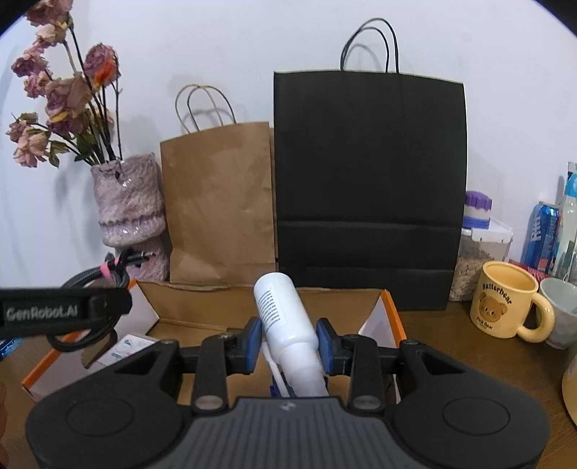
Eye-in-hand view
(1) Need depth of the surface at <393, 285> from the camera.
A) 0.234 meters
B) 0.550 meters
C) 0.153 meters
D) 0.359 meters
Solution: D)
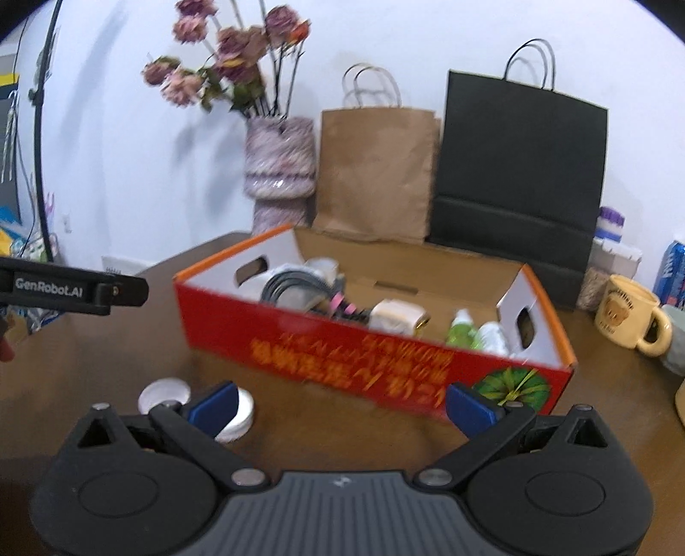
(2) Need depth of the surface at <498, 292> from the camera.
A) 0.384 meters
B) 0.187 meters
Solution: A)
